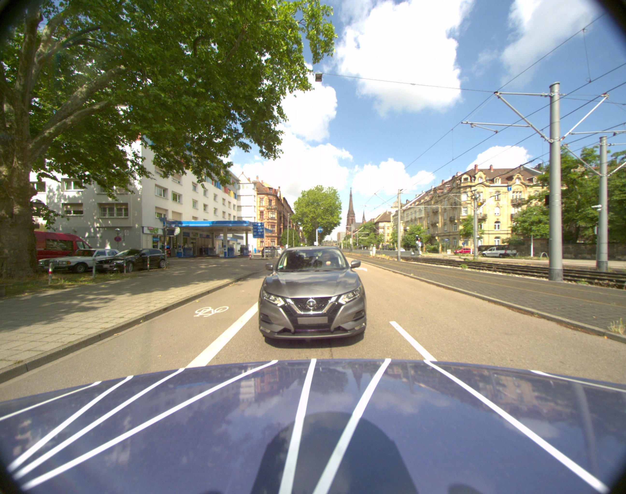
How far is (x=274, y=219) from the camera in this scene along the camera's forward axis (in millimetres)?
57607

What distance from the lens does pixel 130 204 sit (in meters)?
24.7

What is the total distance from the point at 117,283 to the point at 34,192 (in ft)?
15.7

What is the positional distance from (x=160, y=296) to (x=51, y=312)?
2.36 metres

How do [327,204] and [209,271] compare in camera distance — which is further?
[327,204]

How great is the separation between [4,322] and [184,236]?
31231 mm

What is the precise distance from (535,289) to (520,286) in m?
0.63

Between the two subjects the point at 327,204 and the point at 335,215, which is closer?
the point at 327,204

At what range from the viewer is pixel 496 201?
5231cm

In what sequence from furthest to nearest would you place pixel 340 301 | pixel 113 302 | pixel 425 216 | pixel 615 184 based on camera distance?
pixel 425 216 → pixel 615 184 → pixel 113 302 → pixel 340 301

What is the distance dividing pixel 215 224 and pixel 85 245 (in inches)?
543

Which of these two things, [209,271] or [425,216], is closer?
[209,271]

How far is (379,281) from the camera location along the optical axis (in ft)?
32.5

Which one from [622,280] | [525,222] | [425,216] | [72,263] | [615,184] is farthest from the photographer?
[425,216]

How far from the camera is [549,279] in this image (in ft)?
27.5

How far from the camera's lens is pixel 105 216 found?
82.0ft

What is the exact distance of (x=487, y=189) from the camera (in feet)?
171

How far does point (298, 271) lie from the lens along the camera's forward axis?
5.51 m

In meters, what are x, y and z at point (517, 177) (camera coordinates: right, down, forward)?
(48.20, -17.13, 52.10)

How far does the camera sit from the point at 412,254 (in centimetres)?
3807

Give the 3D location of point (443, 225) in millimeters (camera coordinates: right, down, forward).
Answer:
(36129, -6710, 61454)

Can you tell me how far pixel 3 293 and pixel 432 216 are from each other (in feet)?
251

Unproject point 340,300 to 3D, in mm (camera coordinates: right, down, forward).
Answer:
(374, 734, 3164)
